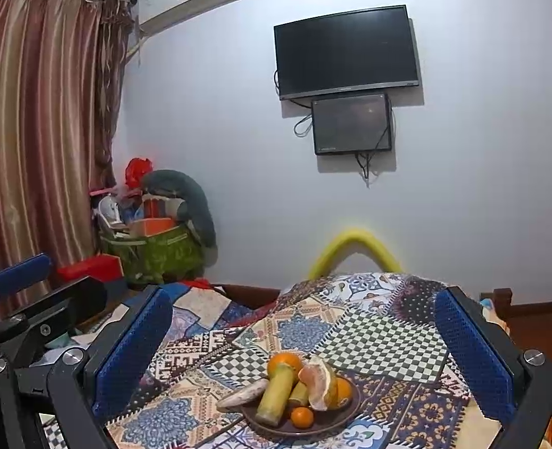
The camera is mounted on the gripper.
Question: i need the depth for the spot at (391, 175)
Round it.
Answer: 1.5 metres

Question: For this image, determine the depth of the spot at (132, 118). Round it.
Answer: 2.1 metres

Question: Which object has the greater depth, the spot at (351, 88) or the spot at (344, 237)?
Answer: the spot at (344, 237)

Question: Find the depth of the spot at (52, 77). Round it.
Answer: 1.5 metres

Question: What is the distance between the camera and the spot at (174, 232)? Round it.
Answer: 1.8 metres

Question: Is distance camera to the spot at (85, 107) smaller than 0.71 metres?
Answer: no

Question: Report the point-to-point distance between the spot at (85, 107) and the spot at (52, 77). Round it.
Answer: 0.3 metres

